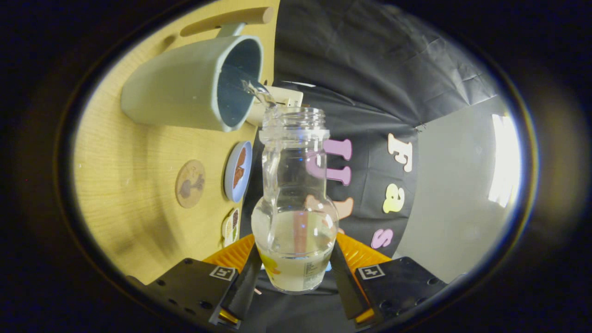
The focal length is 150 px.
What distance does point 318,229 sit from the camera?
9.1cm

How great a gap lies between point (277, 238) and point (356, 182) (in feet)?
3.099

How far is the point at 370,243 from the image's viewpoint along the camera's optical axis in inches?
37.84

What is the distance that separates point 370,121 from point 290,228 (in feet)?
3.935

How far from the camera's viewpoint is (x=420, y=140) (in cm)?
121.0

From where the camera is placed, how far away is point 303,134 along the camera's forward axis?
3.21 inches

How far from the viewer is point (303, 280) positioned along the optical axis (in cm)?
9.7

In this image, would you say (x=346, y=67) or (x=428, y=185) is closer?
(x=346, y=67)

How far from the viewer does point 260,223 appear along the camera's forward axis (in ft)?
0.314

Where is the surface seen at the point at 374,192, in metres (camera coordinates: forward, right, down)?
(0.986, 0.542, 0.166)

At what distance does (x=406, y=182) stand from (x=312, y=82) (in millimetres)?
1196

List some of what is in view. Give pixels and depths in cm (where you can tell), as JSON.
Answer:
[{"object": "round cork coaster", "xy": [190, 184], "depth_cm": 24.0}, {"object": "clear glass bottle", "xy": [295, 198]}, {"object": "wooden table", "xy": [138, 185]}, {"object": "grey-blue cup", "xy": [194, 83], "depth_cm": 5.4}, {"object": "small blue dish", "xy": [238, 171]}]

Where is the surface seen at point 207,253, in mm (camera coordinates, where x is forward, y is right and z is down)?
(316, -266, 268)

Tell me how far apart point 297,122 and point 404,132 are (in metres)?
1.486

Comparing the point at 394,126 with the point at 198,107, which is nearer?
the point at 198,107

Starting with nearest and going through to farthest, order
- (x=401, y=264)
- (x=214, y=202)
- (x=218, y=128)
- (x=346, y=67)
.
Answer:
1. (x=401, y=264)
2. (x=218, y=128)
3. (x=214, y=202)
4. (x=346, y=67)

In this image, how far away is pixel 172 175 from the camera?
0.182 meters

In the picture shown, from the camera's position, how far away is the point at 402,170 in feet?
3.568
